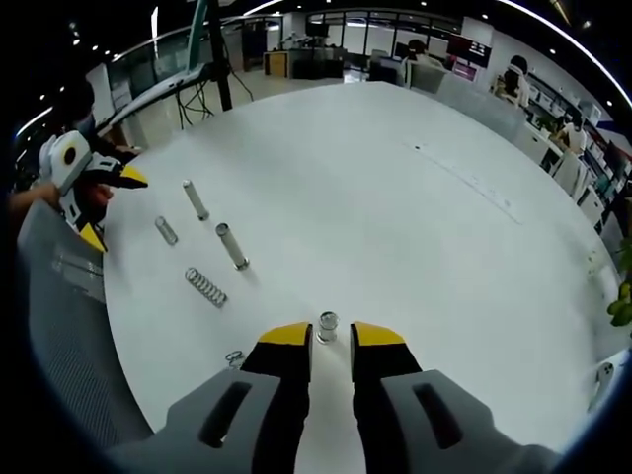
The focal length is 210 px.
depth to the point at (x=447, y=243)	227 millimeters
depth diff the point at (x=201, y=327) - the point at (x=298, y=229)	-75 millimeters
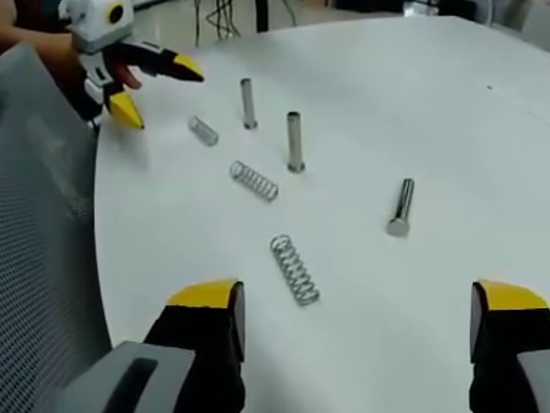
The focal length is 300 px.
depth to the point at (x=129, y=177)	310 millimeters
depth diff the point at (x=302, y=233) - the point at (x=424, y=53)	-297 millimeters
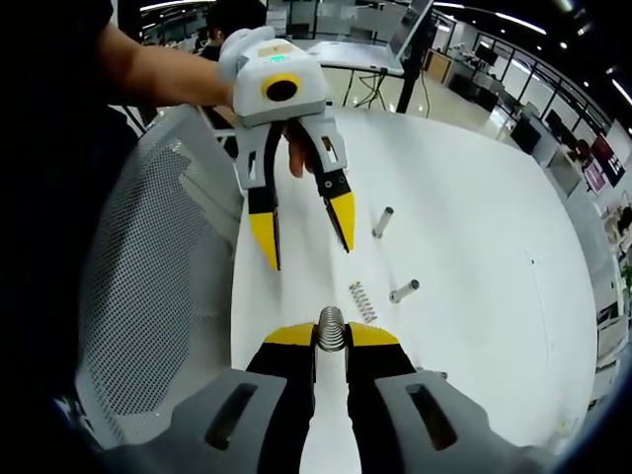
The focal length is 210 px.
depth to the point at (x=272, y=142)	170 millimeters
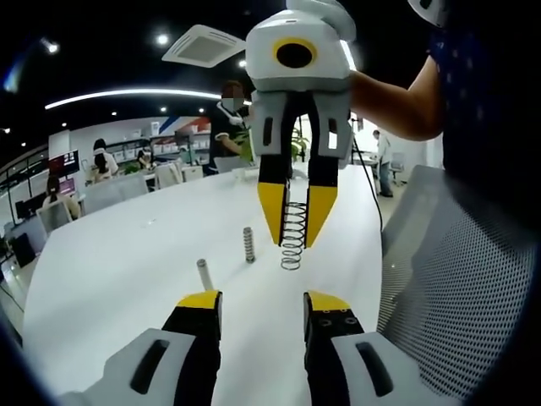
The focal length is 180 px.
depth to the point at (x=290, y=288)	218 millimeters
